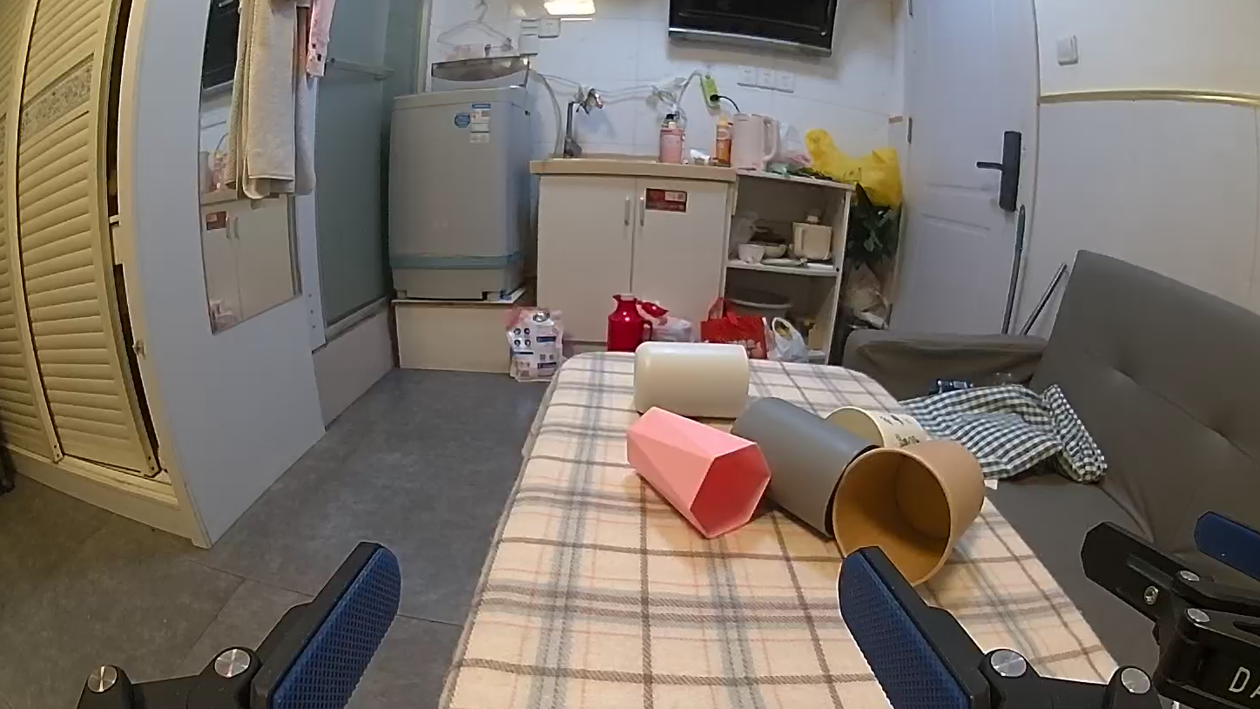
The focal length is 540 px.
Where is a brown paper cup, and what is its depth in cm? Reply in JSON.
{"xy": [906, 502], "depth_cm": 34.7}
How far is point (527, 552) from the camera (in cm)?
31.8
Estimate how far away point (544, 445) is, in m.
0.444
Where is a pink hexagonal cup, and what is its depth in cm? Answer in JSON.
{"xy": [712, 475], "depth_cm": 32.3}
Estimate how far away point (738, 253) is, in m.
2.026
